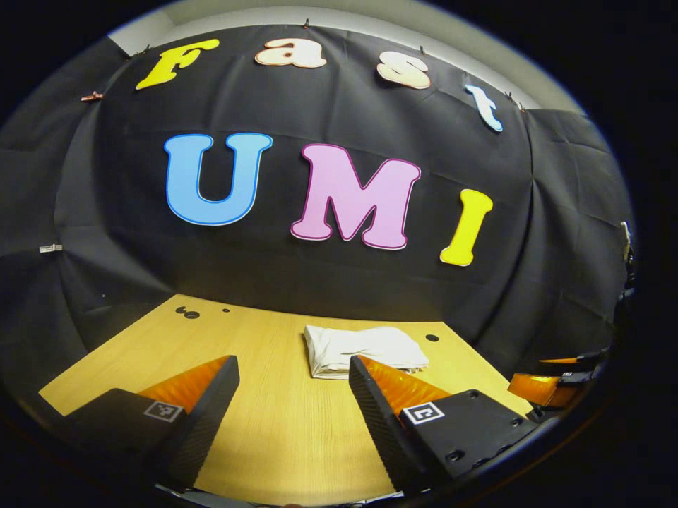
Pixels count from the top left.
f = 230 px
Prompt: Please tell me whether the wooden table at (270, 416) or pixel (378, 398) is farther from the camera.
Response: the wooden table at (270, 416)

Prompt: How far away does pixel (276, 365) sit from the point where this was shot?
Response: 18.7 inches

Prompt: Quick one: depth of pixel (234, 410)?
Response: 11.5 inches

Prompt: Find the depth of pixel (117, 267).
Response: 20.8 inches

